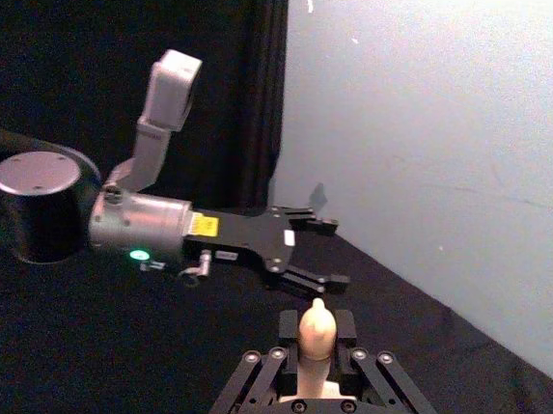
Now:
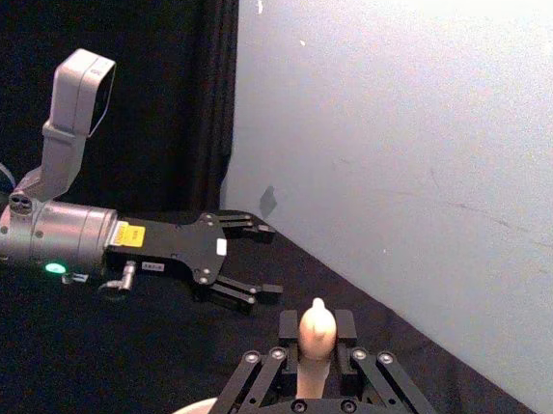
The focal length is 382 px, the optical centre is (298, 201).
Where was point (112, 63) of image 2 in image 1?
[199, 62]
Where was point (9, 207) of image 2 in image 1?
[102, 198]
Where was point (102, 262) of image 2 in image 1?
[182, 250]
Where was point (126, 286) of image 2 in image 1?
[204, 272]
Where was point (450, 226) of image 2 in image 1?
[513, 222]
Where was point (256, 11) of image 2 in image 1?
[306, 10]
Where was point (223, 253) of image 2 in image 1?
[291, 244]
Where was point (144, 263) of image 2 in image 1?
[218, 252]
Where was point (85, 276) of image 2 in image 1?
[161, 264]
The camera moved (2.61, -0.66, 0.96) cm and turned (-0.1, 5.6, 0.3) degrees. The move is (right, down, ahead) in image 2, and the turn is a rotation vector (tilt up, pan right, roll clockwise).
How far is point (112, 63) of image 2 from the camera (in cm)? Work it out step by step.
In image 1: (199, 62)
Lens distortion: small
With the camera's turn undone = (199, 62) rotated by (0.1, -5.6, -0.3) degrees = (157, 58)
Disparity in x = 157 - 112 = 45 px
Pixels from centre = 157 - 298 = -141 px
Depth = (focal length × move right - pixels from centre × move ahead) / disparity = (382 × 2.61 - (-141) × 0.96) / 45 = (997.02 - (-135.36)) / 45 = 1132.38 / 45 = 25.2 cm
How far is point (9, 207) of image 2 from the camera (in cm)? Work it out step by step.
In image 1: (102, 198)
Lens distortion: small
With the camera's turn undone = (102, 198) rotated by (0.1, -5.6, -0.3) degrees = (52, 198)
Disparity in x = 52 - 9 = 43 px
Pixels from centre = 52 - 298 = -246 px
Depth = (focal length × move right - pixels from centre × move ahead) / disparity = (382 × 2.61 - (-246) × 0.96) / 43 = (997.02 - (-236.16)) / 43 = 1233.18 / 43 = 28.7 cm
